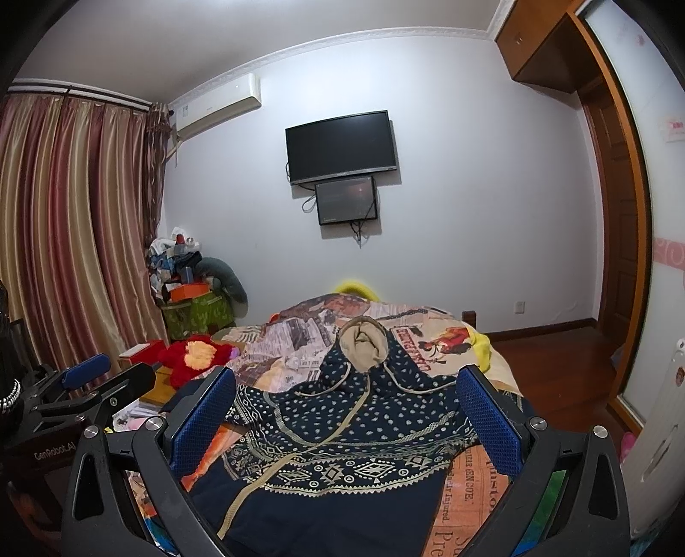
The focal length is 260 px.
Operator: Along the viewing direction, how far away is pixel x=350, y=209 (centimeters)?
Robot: Roughly 167 centimeters.
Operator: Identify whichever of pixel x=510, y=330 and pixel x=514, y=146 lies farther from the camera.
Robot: pixel x=510, y=330
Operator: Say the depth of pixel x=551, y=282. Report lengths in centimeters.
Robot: Approximately 158 centimeters.
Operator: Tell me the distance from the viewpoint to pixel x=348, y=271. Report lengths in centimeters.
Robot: Looks like 185 centimeters.
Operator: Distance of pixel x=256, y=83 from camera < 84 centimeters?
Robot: no
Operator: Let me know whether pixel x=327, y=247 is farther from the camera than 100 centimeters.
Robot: yes
